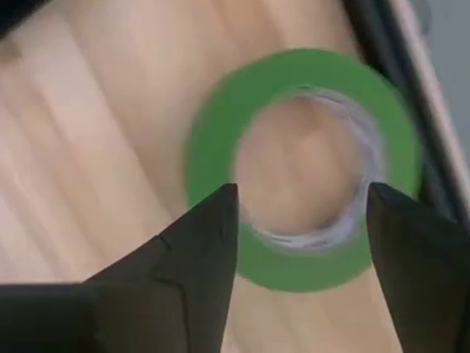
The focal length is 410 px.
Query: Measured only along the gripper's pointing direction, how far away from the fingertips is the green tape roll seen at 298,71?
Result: The green tape roll seen at 298,71 is 9.2 centimeters ahead.
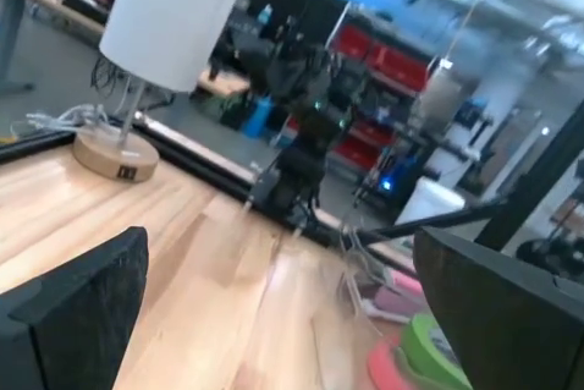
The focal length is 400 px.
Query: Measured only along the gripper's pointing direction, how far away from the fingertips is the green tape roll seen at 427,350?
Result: The green tape roll seen at 427,350 is 26.4 centimeters ahead.
